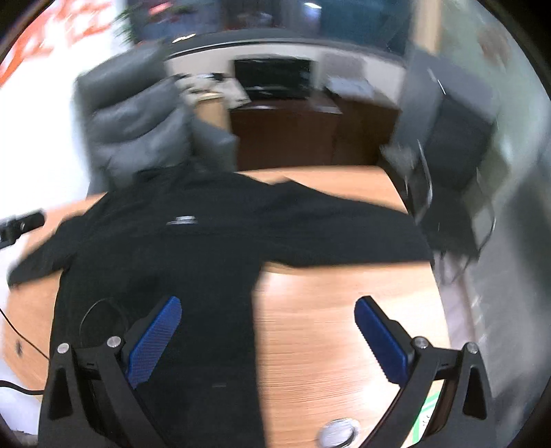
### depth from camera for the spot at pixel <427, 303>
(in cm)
29.3 centimetres

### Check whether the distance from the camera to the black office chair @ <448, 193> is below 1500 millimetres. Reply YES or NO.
YES

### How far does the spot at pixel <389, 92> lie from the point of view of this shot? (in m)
1.309 metres

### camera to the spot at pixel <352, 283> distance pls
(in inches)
13.1 inches

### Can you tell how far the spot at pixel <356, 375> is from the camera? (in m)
0.251 metres

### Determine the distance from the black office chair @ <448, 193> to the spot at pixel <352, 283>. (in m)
0.917 metres

